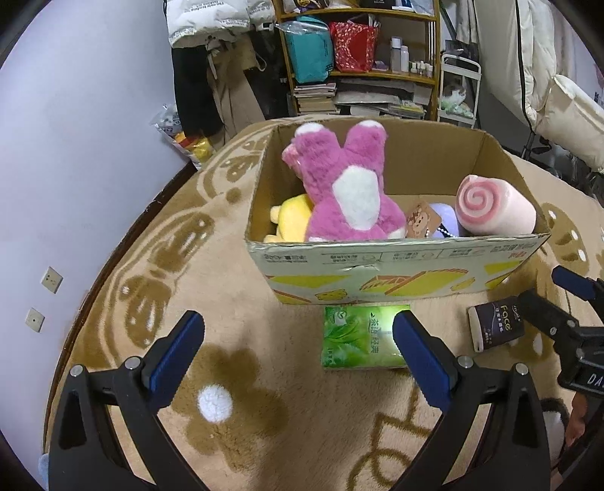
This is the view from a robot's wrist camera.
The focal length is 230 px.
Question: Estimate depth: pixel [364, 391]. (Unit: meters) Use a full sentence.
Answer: Pixel [364, 391] has a depth from the camera of 0.168 m.

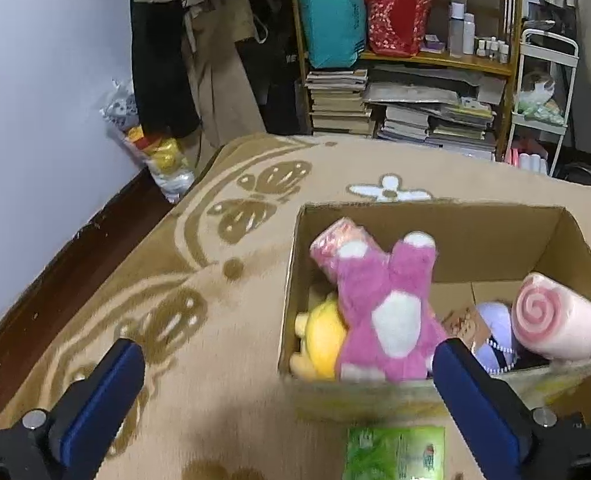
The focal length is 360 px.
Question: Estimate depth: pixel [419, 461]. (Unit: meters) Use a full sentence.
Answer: Pixel [419, 461] has a depth from the camera of 0.215 m.

